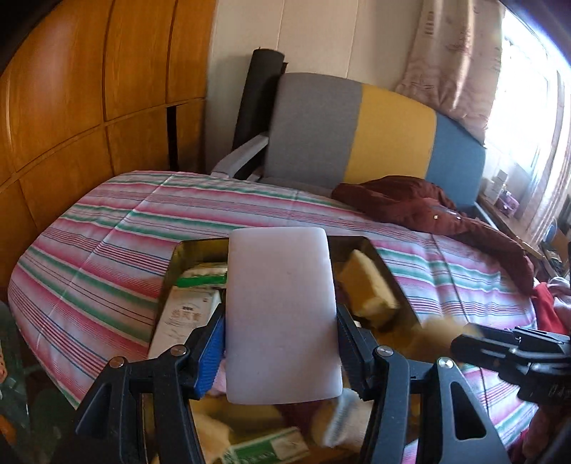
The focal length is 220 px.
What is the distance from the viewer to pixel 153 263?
291 mm

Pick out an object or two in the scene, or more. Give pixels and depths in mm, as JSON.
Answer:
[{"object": "open gold-lined box", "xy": [186, 250], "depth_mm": 271}, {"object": "white foam block", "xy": [282, 310], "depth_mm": 104}]

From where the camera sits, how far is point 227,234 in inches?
14.10

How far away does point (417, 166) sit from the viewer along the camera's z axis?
802 millimetres

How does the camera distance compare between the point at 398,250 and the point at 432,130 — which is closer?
the point at 398,250

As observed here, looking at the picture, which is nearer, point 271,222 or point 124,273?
point 124,273

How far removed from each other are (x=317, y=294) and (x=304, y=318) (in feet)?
0.047

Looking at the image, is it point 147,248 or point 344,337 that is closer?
point 344,337

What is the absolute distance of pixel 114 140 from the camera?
556 mm

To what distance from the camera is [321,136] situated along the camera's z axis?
33.41 inches

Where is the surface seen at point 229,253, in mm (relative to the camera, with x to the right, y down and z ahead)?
(-28, 3, 118)

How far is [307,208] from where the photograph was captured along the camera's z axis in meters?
0.440

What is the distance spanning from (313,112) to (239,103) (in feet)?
1.693

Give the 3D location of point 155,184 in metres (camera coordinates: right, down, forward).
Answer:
(-0.312, -0.162, 0.468)

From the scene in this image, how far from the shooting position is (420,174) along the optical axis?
815 millimetres

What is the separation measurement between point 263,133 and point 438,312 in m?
0.976

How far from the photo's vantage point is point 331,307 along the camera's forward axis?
106 millimetres

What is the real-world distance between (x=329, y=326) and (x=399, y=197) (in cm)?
50.0
